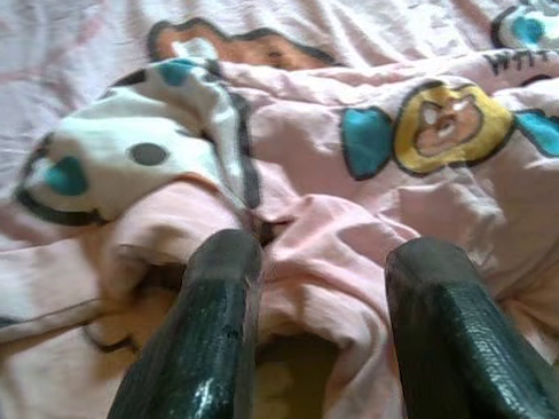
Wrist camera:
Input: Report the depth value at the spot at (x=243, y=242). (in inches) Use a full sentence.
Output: The camera is separated from the spot at (x=243, y=242) by 3.8 inches.
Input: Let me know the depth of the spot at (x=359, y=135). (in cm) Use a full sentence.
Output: The z-distance from the camera to the spot at (x=359, y=135) is 24.8 centimetres.
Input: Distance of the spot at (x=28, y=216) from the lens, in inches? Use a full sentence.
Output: The spot at (x=28, y=216) is at a depth of 9.4 inches.
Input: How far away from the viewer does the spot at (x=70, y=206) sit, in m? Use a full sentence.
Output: From the lens, the spot at (x=70, y=206) is about 0.237 metres away.
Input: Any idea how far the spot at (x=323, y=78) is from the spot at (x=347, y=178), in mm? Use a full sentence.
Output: The spot at (x=323, y=78) and the spot at (x=347, y=178) are 73 millimetres apart.
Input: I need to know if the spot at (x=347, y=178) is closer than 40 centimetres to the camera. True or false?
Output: True.
